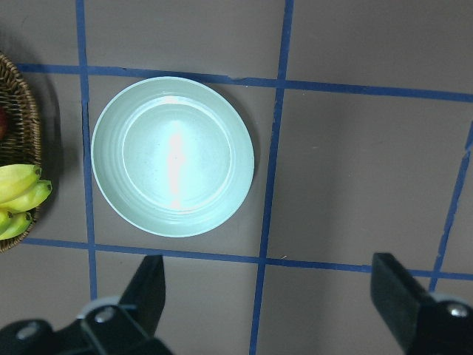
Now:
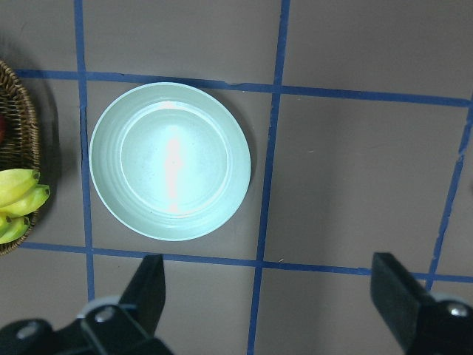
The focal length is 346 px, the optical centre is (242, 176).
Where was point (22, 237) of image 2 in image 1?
[24, 232]
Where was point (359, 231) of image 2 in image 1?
[363, 228]
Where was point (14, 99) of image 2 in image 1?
[15, 94]
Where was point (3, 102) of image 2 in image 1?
[4, 97]
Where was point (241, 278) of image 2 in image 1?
[243, 275]
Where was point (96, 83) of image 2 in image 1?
[98, 77]
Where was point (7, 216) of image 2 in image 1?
[9, 211]
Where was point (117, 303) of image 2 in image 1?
on the gripper
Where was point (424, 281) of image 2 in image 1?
[428, 279]
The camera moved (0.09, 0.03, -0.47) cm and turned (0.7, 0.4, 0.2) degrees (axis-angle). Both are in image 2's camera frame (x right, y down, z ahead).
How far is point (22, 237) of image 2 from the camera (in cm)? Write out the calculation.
Same point in image 1: (24, 232)
Lens distortion: small
Corrected for the turn = (24, 232) rotated by (-0.7, -0.4, -0.2) degrees = (20, 237)
Shift in x = 20 − 22 = -2 px, too small to triangulate
Depth by eye ≈ 43.1 cm
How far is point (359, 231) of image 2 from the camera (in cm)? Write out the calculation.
Same point in image 1: (363, 228)
Lens distortion: small
Corrected for the turn = (363, 228) rotated by (-0.7, -0.4, -0.2) degrees = (361, 232)
Shift in x = 361 − 359 = 2 px, too small to triangulate
Depth by eye ≈ 46.0 cm
